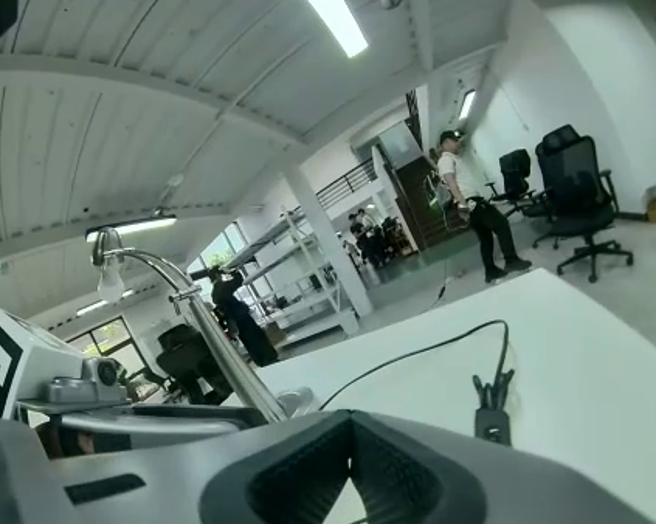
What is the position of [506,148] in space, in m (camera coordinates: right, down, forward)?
(3.364, -2.356, 3.699)

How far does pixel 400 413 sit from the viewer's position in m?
0.222

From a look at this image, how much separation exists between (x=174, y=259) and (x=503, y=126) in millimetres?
7097

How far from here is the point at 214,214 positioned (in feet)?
13.306

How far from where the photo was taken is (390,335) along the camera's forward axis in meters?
0.434

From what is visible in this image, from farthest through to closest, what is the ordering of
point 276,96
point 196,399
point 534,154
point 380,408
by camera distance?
point 534,154
point 276,96
point 196,399
point 380,408

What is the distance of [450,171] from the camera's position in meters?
2.151

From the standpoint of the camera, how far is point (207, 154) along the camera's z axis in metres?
2.751

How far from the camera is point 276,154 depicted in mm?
3594

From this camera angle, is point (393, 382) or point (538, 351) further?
point (393, 382)

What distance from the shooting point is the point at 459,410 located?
0.180 metres

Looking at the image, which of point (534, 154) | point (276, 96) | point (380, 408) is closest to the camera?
point (380, 408)

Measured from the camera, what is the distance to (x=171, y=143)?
222.6 cm

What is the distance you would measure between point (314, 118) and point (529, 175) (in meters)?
3.629

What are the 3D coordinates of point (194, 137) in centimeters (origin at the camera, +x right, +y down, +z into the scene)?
(-147.0, -140.9, 234.9)

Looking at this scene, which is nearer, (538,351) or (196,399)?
(538,351)

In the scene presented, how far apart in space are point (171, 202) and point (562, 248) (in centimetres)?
502.9

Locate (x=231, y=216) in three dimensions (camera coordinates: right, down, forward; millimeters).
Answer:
(-1808, -888, 4340)

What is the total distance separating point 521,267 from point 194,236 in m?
5.534

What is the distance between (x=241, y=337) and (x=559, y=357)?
358.9 centimetres

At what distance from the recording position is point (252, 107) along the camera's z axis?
239.4 cm

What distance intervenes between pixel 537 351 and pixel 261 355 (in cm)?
350.7

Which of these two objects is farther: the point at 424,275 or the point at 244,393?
the point at 424,275
